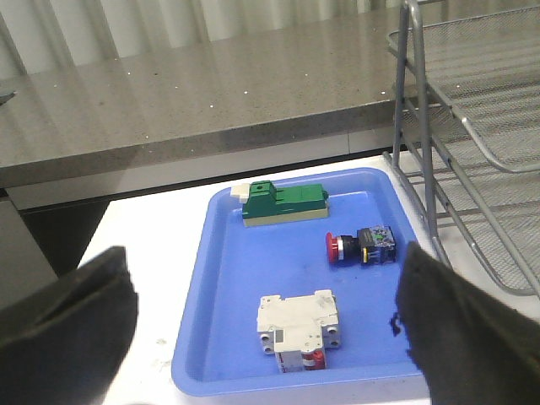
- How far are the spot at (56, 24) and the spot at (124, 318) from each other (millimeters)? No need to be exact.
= 1316
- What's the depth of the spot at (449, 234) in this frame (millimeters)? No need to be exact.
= 508
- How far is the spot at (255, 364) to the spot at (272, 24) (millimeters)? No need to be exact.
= 992
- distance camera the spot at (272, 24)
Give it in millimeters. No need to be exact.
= 1172
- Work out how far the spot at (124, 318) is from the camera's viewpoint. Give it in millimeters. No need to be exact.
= 97
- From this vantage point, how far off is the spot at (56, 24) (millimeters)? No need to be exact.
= 1181
